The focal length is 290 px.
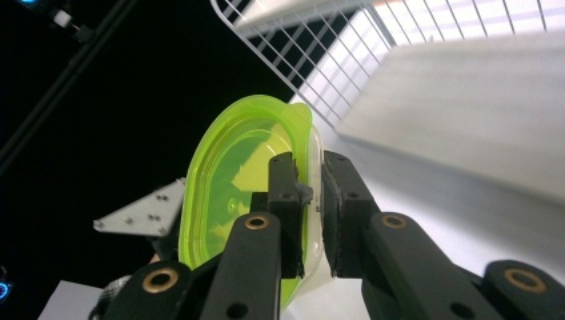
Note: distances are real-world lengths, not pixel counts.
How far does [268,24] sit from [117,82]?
2.983ft

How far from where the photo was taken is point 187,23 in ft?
3.252

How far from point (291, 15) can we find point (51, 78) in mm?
1021

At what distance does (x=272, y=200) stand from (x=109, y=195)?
3.867ft

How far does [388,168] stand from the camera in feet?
1.062

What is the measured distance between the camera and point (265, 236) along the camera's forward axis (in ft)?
0.232

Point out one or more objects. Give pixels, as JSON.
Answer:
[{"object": "green bowl", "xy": [233, 179]}]

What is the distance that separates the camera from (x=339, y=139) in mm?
409

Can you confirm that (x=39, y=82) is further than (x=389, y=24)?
Yes

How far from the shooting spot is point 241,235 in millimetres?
71

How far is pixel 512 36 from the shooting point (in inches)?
11.15

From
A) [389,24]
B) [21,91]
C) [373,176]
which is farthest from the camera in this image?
[21,91]

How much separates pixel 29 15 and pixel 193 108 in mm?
530

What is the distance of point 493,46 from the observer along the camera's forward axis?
0.292m

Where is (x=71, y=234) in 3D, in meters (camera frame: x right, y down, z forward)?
(-0.777, 0.274, 1.059)

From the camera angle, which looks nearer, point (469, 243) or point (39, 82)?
point (469, 243)

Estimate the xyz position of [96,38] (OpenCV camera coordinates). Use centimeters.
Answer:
(-59.0, -38.7, 91.5)

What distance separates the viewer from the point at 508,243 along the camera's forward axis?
0.212 m
